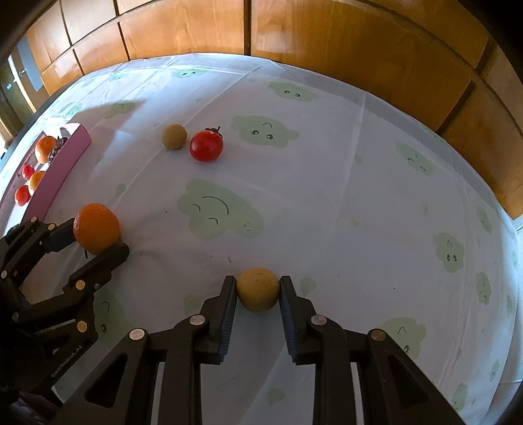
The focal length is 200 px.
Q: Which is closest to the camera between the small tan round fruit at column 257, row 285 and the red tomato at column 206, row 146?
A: The small tan round fruit
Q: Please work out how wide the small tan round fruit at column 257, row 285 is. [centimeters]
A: 2.3 centimeters
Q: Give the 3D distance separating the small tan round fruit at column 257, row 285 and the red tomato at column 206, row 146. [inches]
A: 4.4 inches
